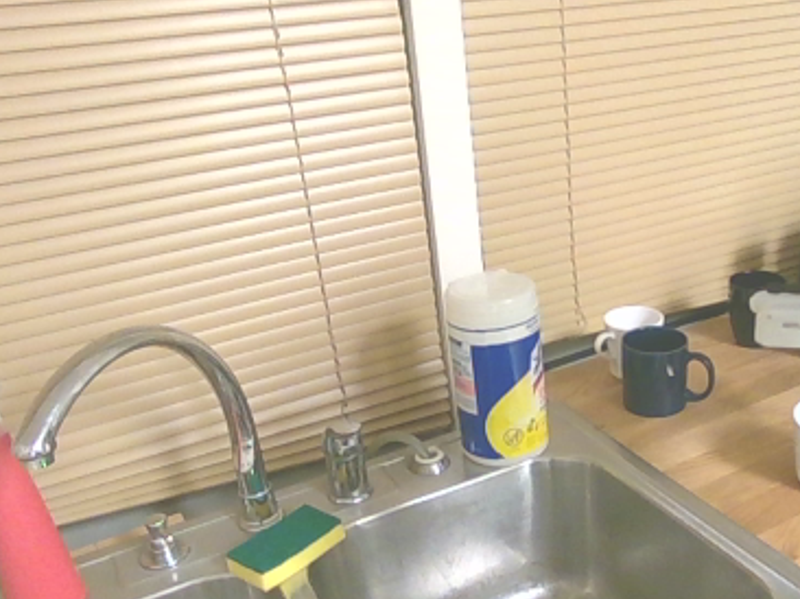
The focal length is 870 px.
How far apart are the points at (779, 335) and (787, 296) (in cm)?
5.5
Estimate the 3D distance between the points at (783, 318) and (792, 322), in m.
0.015
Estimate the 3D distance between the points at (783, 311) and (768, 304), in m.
0.017
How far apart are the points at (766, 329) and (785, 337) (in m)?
0.025
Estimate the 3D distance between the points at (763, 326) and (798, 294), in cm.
5.6
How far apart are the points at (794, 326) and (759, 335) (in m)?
0.039
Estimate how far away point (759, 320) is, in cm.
89.1
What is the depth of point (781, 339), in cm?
91.4
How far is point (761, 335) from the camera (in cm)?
91.4
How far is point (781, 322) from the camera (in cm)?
88.5
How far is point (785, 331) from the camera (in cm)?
89.8
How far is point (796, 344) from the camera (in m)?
0.915
